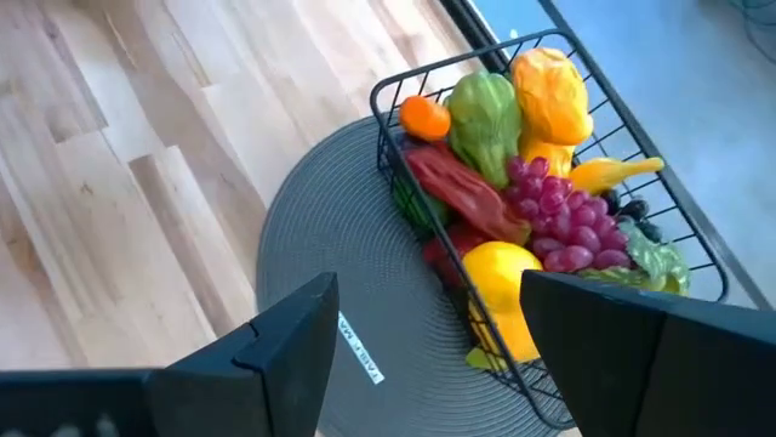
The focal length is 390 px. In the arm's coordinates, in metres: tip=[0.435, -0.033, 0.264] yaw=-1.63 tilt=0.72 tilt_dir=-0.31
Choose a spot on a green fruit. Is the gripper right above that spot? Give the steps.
Green fruit: pixel (486, 109)
Spot straight below the gripper: (345, 333)
Error right in the image ≈ 0.097 m
Error up in the image ≈ 0.170 m
Image right, in the arm's axes = (cos(yaw), sin(yaw)) = (cos(-1.63), sin(-1.63)) = (-0.059, -0.998)
Image up, in the arm's axes = (-sin(yaw), cos(yaw)) = (0.998, -0.059)
Move = error right · image right + error up · image up = 0.097 · (-0.059, -0.998) + 0.170 · (0.998, -0.059) = (0.164, -0.107) m
Target = tip + move = (0.435, -0.033) + (0.164, -0.107) = (0.599, -0.140) m
Length of the move = √(0.164² + (-0.107)²) = 0.196 m
Lined up (within 0.02 m)? 0.196 ≥ 0.02, so no
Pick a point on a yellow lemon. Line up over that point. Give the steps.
Yellow lemon: pixel (497, 273)
Spot straight below the gripper: (345, 333)
Error right in the image ≈ 0.101 m
Error up in the image ≈ 0.038 m
Image right, in the arm's axes = (cos(yaw), sin(yaw)) = (cos(-1.63), sin(-1.63)) = (-0.059, -0.998)
Image up, in the arm's axes = (-sin(yaw), cos(yaw)) = (0.998, -0.059)
Move = error right · image right + error up · image up = 0.101 · (-0.059, -0.998) + 0.038 · (0.998, -0.059) = (0.032, -0.103) m
Target = tip + move = (0.435, -0.033) + (0.032, -0.103) = (0.467, -0.136) m
Length of the move = √(0.032² + (-0.103)²) = 0.108 m
Lined up to begin with (within 0.02 m)? 0.108 ≥ 0.02, so no
